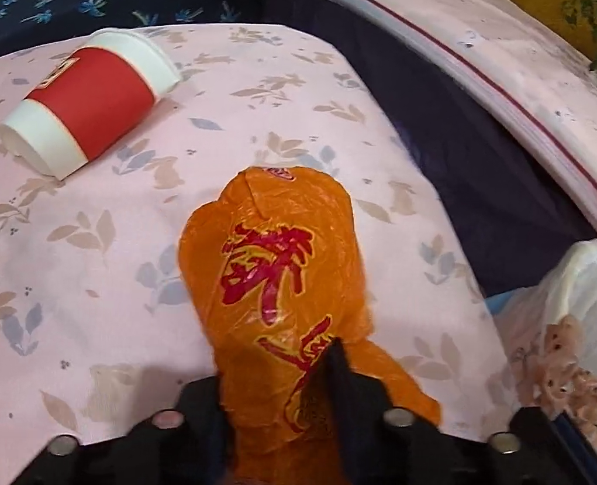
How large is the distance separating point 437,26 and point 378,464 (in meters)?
0.36

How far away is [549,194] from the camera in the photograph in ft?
1.14

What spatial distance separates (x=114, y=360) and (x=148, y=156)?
0.10 m

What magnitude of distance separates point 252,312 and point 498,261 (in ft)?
1.72

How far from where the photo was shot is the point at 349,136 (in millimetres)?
205

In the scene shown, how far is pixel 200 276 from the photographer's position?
0.358 feet

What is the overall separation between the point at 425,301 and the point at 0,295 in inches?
7.55

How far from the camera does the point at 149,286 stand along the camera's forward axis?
0.14 meters

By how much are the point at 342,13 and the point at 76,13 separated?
394 millimetres

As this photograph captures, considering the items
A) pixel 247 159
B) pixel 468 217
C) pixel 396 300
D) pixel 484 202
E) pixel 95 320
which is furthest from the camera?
pixel 468 217

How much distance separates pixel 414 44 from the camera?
0.979ft

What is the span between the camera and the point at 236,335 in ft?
0.30

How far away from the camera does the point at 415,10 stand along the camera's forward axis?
29.4cm

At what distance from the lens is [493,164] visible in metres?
0.42

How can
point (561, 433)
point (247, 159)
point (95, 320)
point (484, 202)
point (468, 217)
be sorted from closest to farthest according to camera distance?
point (561, 433) < point (95, 320) < point (247, 159) < point (484, 202) < point (468, 217)

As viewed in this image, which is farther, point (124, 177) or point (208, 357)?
point (124, 177)

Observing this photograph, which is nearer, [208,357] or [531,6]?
[208,357]

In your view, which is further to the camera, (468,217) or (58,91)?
(468,217)

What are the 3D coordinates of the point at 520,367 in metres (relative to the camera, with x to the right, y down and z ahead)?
(0.131, 0.071, 0.172)

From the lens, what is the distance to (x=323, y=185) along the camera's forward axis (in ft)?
0.40

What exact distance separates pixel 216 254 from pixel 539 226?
0.44m

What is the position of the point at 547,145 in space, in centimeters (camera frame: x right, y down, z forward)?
(21.3, -8.5, 24.6)

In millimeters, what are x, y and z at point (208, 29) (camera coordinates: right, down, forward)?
(-74, -183, 262)
